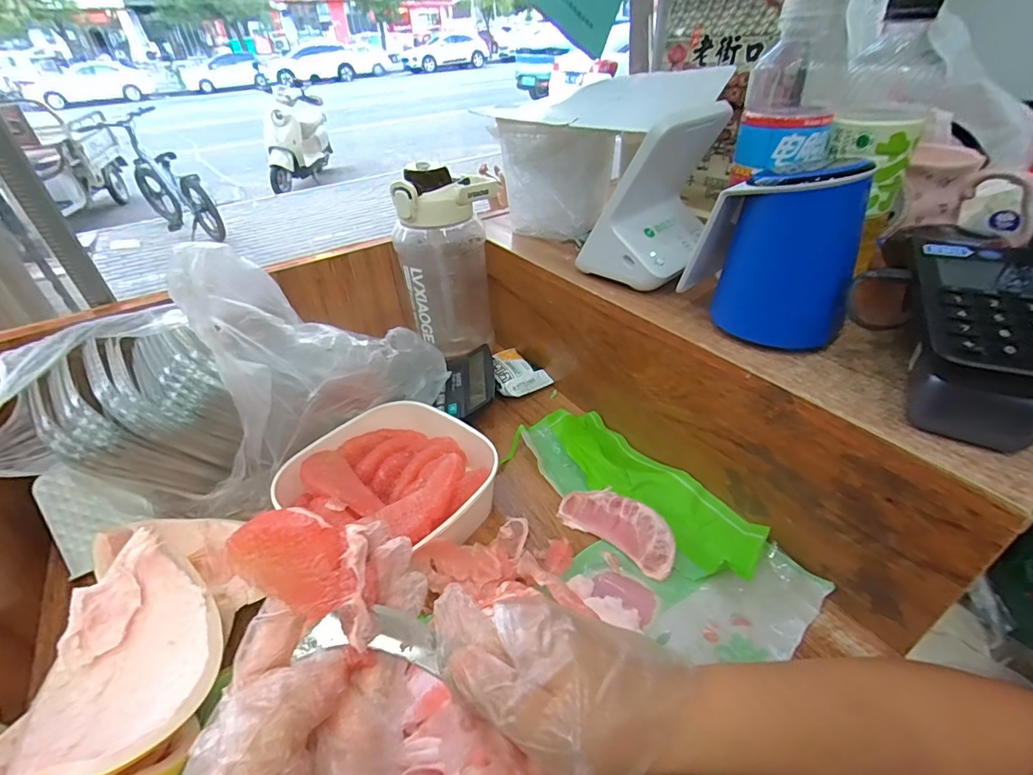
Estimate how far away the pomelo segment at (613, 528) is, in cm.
39.4
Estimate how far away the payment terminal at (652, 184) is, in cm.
42.9
